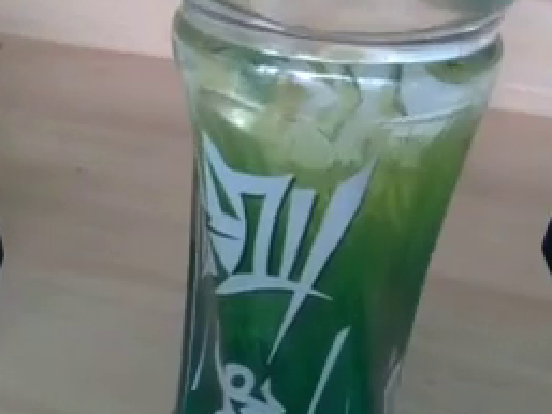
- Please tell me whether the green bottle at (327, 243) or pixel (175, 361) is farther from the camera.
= pixel (175, 361)
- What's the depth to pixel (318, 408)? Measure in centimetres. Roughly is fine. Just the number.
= 17
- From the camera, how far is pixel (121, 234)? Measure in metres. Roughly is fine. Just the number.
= 0.33
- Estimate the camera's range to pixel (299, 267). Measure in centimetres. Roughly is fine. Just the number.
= 14
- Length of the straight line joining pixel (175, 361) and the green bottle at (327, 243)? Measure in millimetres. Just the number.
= 147
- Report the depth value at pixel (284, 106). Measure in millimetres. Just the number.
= 122
